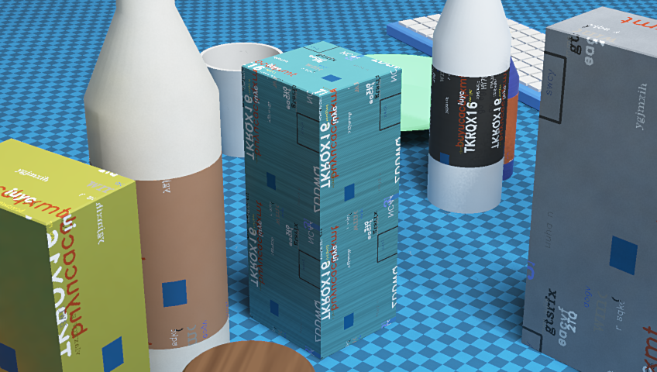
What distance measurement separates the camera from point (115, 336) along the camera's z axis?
2.102ft

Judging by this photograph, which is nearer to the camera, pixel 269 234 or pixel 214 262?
pixel 214 262

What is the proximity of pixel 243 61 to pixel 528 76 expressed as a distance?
0.962 ft

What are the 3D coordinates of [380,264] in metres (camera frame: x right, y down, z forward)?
(0.033, 0.051, 0.788)

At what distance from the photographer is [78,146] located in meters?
1.088

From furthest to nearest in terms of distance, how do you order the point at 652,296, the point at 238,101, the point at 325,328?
1. the point at 238,101
2. the point at 325,328
3. the point at 652,296

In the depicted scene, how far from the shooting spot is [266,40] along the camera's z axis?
1349 mm

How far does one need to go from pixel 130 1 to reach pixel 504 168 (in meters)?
0.452

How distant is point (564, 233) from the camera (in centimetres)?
74.0

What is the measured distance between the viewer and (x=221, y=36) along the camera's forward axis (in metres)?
1.364

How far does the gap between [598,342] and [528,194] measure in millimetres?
264

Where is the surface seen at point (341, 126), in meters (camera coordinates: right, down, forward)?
(0.008, -0.035, 0.721)

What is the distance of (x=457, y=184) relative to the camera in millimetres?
956

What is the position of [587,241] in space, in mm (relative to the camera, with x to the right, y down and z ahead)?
(155, 33, 729)

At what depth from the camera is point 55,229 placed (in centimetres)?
58.4

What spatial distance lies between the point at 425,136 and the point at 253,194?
0.359 metres

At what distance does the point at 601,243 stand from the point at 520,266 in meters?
0.169

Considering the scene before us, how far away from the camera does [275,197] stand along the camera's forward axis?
29.97 inches

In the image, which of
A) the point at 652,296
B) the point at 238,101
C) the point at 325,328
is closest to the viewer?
the point at 652,296

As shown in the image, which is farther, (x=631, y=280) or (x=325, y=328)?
(x=325, y=328)

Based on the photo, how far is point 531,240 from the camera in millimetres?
761

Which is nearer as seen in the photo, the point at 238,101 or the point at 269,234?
the point at 269,234

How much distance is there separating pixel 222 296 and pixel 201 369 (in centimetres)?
16.9
